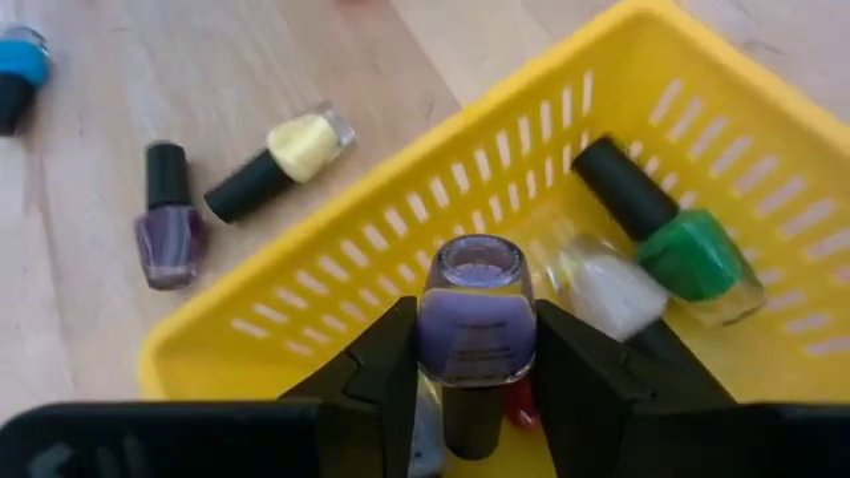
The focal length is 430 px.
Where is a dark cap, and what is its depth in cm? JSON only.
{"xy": [639, 203], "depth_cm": 12.2}
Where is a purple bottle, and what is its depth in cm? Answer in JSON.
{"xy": [476, 324], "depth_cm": 8.0}
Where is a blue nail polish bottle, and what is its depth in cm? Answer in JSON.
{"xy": [24, 60], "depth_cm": 22.1}
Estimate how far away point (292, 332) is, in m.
0.13
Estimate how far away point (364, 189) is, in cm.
10.4
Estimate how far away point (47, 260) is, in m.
0.19
